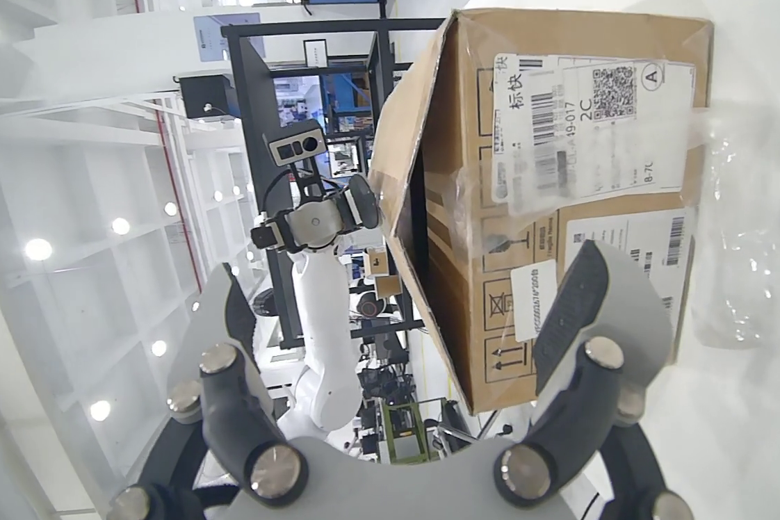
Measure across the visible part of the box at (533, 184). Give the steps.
True span ≈ 24.5 cm
Opposite edges: (516, 403), (547, 11)
Span in pixels = √((547 - 516)² + (403 - 11)²) = 393 px
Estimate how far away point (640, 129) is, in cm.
19.1
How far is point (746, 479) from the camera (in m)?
0.196
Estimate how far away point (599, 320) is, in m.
0.079
